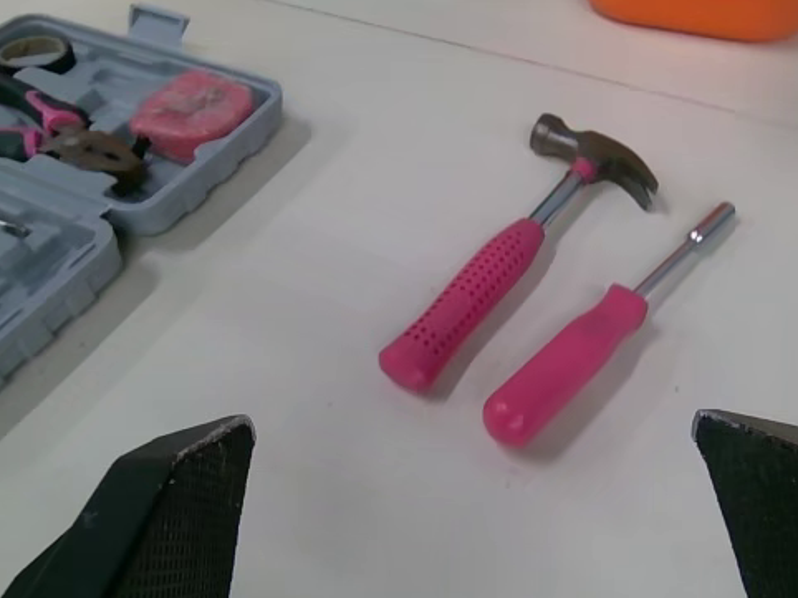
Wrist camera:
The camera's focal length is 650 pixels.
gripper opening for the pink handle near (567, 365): 2.0 centimeters
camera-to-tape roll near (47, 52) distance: 39.2 centimeters
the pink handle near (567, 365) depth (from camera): 23.6 centimeters
